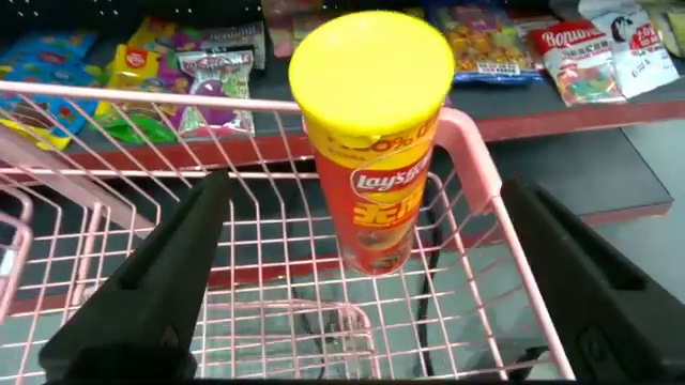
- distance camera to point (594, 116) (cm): 62
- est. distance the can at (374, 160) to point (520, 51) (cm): 59
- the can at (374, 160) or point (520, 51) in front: can at (374, 160)
